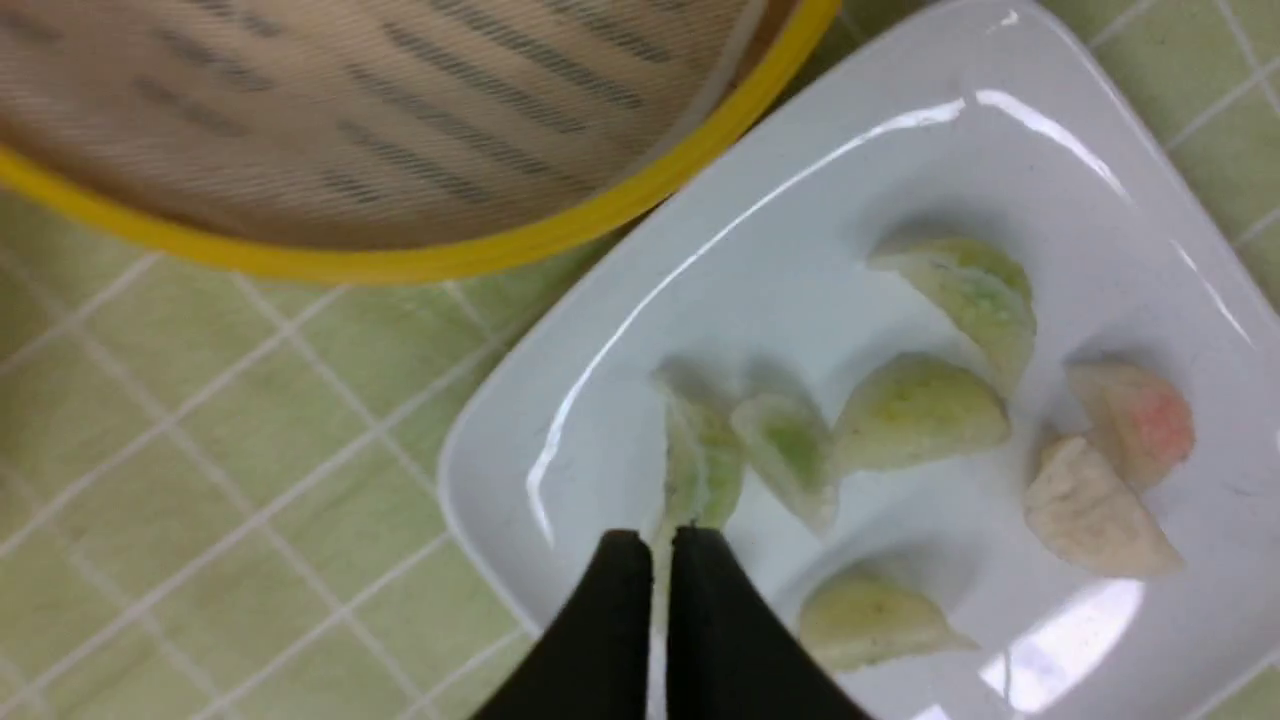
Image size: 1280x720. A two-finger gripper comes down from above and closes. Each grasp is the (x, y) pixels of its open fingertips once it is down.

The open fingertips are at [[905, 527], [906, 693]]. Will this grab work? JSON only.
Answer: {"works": true}

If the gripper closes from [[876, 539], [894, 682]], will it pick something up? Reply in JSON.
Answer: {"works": true}

